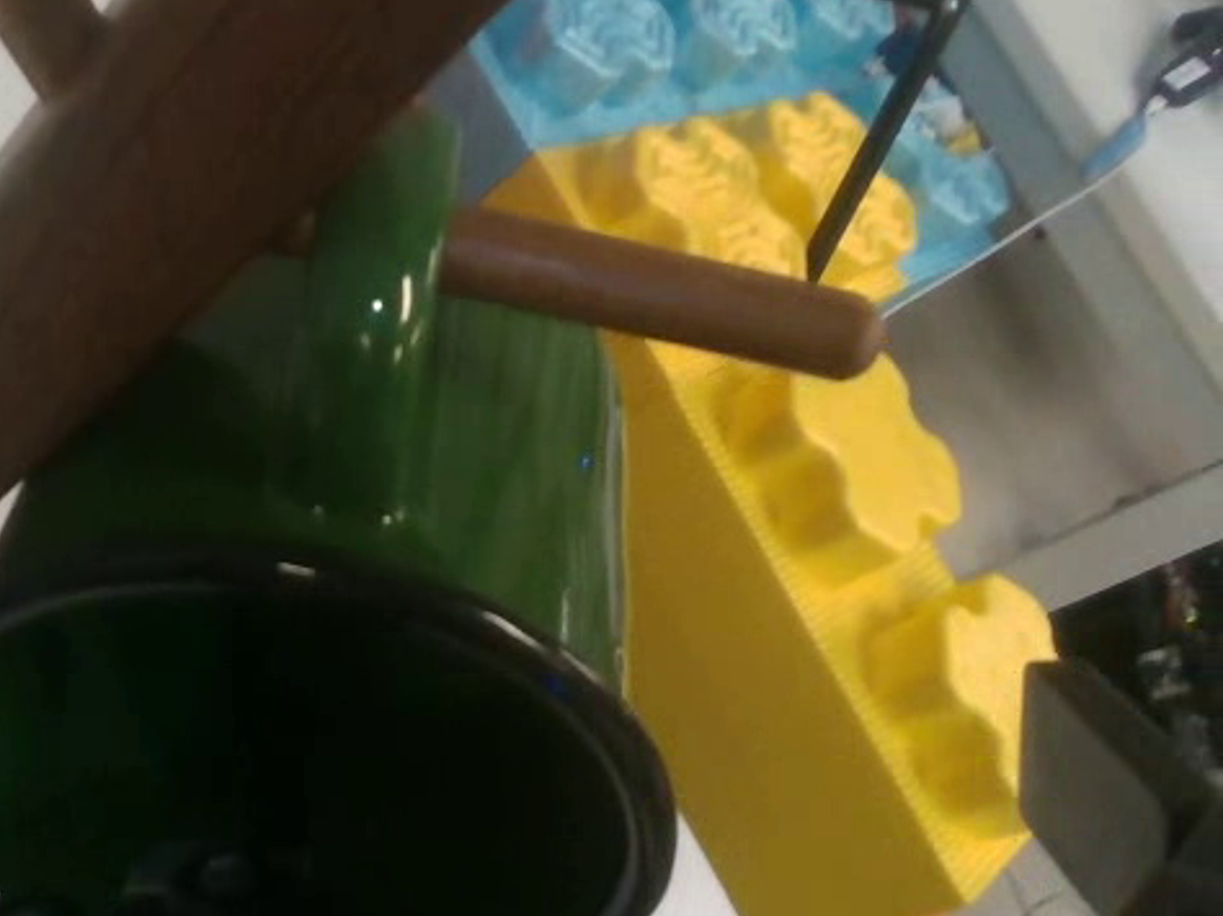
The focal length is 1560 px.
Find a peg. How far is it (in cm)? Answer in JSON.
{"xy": [672, 292], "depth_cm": 16.0}
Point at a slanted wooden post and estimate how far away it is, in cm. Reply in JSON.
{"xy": [166, 184], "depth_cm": 15.1}
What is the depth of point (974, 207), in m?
1.225
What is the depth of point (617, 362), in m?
0.940
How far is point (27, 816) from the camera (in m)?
0.199
